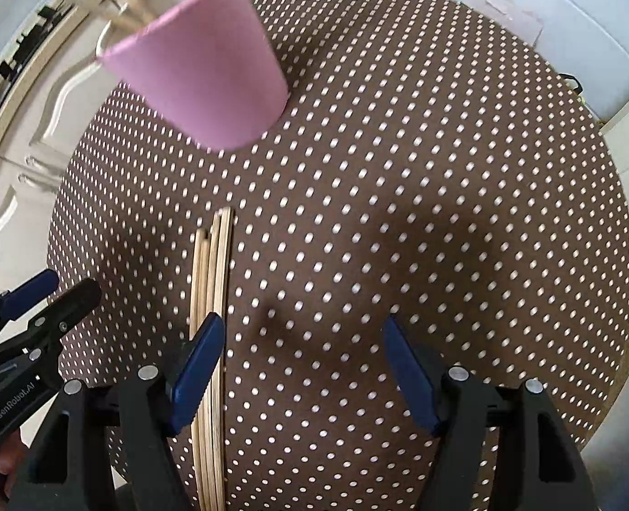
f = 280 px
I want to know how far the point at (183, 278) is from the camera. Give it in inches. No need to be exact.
7
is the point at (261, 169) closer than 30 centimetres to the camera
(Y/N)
Y
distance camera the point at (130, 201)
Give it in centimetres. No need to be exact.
19
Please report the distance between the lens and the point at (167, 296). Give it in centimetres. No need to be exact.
17
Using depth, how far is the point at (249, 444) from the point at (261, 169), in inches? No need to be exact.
7
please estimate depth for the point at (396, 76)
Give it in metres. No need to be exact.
0.16
